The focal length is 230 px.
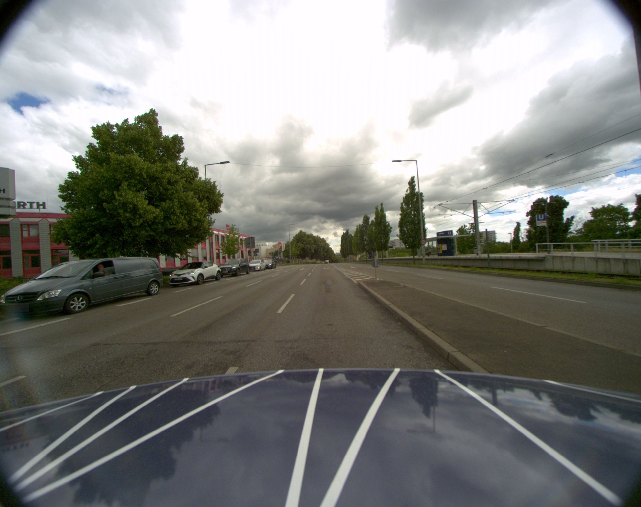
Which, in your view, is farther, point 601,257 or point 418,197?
point 418,197

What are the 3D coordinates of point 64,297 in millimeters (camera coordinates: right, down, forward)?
(-8023, 1293, 7011)

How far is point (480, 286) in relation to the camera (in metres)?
10.3

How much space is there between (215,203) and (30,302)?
12.5m

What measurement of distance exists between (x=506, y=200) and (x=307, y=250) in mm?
56123

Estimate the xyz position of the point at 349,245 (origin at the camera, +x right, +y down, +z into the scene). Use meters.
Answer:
(7.98, -3.05, 64.68)

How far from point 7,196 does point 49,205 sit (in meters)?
15.7

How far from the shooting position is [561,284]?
31.5 feet

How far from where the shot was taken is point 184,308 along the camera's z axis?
794cm

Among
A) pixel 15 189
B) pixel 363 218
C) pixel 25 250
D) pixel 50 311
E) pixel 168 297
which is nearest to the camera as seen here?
pixel 50 311

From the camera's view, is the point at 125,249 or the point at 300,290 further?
the point at 125,249

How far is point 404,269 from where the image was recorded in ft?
71.2

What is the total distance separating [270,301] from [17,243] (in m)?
34.7

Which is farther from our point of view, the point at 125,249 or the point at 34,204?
the point at 34,204

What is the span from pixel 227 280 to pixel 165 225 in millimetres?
6018

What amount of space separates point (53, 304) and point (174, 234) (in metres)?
10.3

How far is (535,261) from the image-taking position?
17.5 metres

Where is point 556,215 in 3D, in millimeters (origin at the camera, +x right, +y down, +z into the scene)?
(41389, -7042, 39650)

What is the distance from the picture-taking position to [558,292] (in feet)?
26.6

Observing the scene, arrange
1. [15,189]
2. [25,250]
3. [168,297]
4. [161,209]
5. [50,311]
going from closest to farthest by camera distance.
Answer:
[50,311]
[168,297]
[161,209]
[15,189]
[25,250]

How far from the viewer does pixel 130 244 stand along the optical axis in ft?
48.5

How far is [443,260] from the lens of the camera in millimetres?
29682

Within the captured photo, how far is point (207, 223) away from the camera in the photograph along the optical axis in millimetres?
16748
